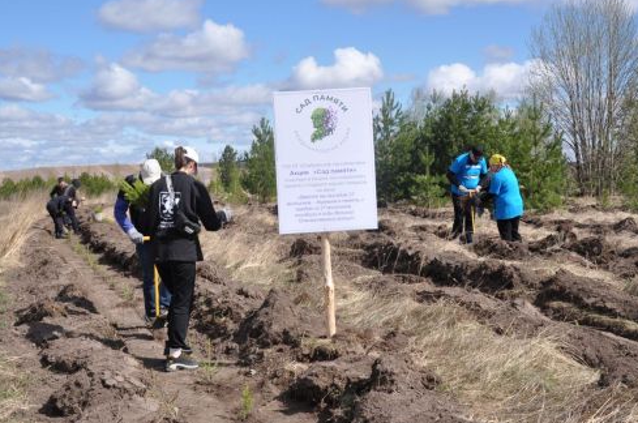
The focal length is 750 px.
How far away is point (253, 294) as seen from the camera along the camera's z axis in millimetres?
9535

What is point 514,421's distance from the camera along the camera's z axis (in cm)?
519

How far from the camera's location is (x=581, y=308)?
28.9 feet

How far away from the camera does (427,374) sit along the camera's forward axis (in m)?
5.92

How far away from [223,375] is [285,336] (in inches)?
28.9

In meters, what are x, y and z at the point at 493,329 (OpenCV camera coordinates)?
(1.75, 1.18, 7.45)

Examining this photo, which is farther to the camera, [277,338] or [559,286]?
[559,286]

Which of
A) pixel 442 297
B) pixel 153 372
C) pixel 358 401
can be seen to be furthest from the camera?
pixel 442 297

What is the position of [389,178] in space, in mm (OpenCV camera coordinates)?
(2297, -1082, 24441)

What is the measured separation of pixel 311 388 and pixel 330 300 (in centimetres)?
138

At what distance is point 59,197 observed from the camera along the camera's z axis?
21240 millimetres

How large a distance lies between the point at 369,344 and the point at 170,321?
182 centimetres

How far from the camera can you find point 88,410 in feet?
17.4

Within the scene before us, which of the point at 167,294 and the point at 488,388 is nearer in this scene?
the point at 488,388

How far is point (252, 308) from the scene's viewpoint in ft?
28.1

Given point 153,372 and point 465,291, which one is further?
point 465,291

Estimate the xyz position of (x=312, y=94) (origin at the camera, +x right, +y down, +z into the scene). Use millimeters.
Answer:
(-58, -1085, 7035)

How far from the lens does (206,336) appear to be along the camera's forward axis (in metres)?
8.36

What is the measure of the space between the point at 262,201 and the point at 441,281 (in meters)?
20.6

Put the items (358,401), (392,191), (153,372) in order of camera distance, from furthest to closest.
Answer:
(392,191)
(153,372)
(358,401)

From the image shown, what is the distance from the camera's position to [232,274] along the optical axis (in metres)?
12.6

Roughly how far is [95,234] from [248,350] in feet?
43.5

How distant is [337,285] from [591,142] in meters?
26.4
